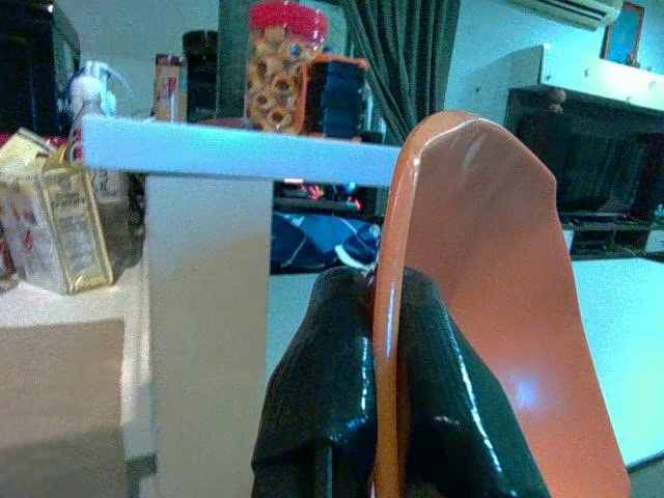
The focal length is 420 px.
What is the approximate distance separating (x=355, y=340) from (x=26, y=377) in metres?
0.441

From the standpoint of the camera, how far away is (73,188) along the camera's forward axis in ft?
1.836

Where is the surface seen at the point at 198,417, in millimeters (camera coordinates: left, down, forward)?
(110, 136, 335)

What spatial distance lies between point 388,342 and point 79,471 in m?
0.353

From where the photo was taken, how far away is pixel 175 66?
2.464ft

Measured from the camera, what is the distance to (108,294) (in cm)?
57.8

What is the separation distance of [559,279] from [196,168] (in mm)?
228

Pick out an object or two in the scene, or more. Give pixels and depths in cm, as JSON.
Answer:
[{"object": "white shelf", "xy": [227, 144], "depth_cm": 28.5}]

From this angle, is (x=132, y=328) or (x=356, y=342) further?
(x=132, y=328)

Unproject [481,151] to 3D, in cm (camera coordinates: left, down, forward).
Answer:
(-4.5, -3.0, 12.9)

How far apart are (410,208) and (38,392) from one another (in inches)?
16.32

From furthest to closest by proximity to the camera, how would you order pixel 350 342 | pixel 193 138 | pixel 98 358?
pixel 98 358 > pixel 193 138 > pixel 350 342

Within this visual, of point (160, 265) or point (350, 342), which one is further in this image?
point (160, 265)

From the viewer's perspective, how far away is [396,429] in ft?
0.208

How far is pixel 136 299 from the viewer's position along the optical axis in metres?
0.564

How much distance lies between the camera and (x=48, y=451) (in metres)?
0.303

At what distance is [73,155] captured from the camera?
1.842 feet

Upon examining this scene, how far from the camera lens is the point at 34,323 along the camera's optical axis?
49.3 centimetres
